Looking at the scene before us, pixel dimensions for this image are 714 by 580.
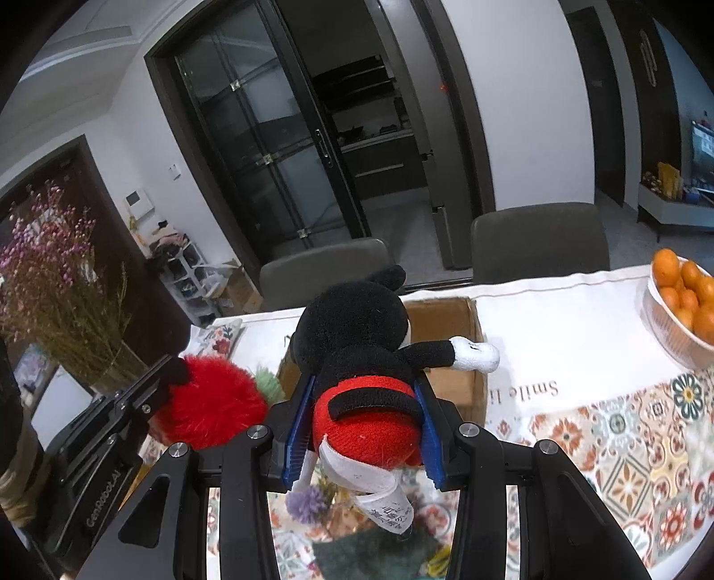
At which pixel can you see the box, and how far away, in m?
(451, 312), 0.330 m

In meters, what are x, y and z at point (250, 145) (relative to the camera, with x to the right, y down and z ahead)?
(-0.624, -0.914, 1.266)

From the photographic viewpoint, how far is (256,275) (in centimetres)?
179.8

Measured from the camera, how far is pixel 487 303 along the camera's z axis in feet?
1.621

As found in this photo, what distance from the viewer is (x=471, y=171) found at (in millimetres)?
1186

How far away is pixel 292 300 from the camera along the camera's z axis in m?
0.700

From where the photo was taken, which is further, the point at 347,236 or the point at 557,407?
the point at 347,236

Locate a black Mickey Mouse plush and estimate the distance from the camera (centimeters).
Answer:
(357, 330), 12.2 centimeters

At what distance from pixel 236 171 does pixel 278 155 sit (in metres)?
0.315

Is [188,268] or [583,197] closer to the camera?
[583,197]

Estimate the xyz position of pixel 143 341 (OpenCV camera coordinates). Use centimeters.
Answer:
(-147.5, 22.9, 143.0)

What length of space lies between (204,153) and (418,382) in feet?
5.962

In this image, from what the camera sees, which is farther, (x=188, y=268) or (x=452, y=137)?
(x=188, y=268)

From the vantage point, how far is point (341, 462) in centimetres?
7.5

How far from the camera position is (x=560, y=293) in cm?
44.1

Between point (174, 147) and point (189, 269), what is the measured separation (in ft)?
2.724

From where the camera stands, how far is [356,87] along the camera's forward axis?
2.458 metres

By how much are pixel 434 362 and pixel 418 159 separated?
321.9 cm

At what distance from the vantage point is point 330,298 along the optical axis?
13.7cm
